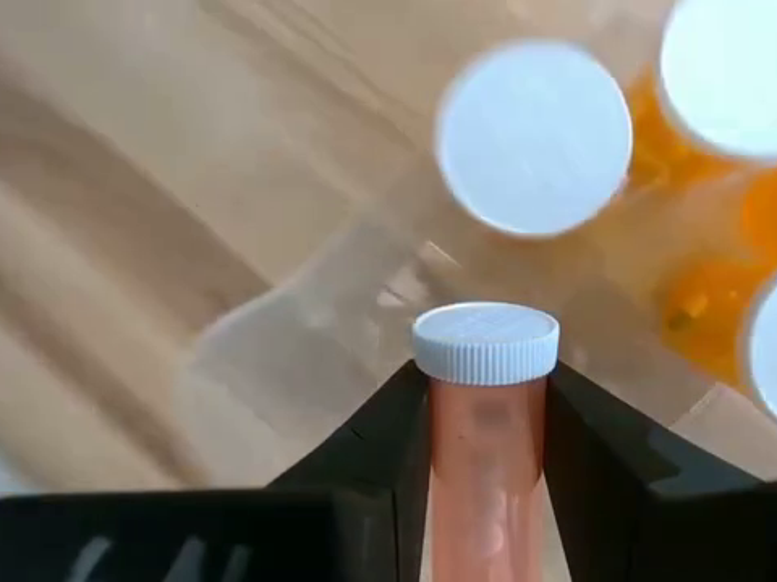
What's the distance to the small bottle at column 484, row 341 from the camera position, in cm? roughly 8.9 cm
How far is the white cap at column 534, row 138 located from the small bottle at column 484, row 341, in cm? roughly 5.2 cm
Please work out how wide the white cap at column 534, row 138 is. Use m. roughly 0.043 m
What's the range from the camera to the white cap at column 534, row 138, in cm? roughly 11.6 cm
